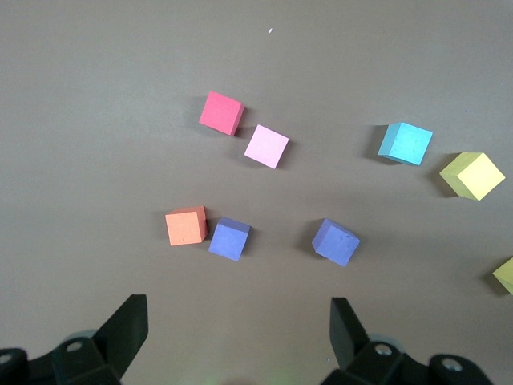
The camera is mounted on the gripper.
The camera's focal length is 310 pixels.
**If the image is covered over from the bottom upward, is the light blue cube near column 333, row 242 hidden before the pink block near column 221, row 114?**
yes

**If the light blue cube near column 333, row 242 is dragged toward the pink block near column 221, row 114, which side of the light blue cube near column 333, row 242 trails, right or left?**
right

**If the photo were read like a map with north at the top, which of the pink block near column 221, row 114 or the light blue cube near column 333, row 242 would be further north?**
the pink block

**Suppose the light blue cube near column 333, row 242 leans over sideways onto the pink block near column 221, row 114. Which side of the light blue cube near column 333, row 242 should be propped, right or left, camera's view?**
left

